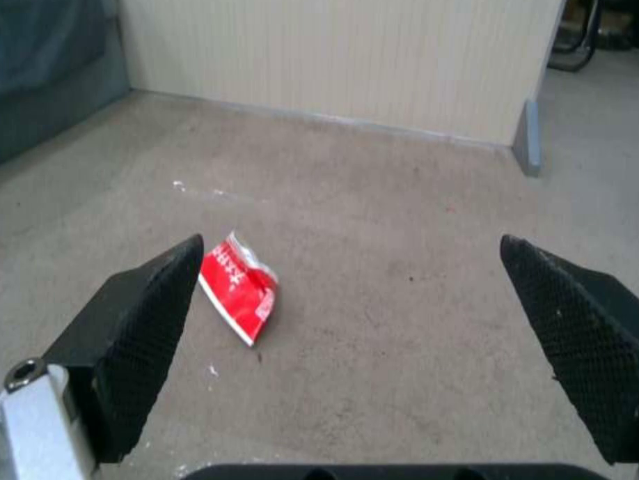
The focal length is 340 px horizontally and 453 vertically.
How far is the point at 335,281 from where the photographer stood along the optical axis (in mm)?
587

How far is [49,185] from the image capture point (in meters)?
0.747

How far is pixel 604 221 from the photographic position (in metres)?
0.777

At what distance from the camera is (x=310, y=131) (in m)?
1.035

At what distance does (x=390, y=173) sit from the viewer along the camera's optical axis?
879mm

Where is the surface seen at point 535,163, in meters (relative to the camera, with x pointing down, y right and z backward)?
(-0.159, 0.597, -0.926)

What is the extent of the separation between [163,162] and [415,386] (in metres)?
0.716

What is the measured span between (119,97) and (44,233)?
62.2cm

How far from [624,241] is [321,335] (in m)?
0.703

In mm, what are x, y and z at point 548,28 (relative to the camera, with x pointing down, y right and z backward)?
(-419, 605, -883)

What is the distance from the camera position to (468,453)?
39.3 centimetres

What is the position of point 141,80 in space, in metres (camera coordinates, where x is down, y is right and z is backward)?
(-0.421, -0.626, -1.192)

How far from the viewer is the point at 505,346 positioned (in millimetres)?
506

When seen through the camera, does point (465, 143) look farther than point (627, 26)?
No

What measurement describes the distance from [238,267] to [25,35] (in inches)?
27.24

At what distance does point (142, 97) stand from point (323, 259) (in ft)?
2.906

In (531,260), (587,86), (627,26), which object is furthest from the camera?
(627,26)

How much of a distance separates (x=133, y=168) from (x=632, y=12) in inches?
134.33

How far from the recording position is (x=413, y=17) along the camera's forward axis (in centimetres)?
93.6

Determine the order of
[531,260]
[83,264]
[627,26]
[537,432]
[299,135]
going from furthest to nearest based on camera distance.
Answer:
1. [627,26]
2. [299,135]
3. [83,264]
4. [537,432]
5. [531,260]

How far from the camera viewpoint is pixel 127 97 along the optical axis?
1.126 meters

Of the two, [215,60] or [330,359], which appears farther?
[215,60]
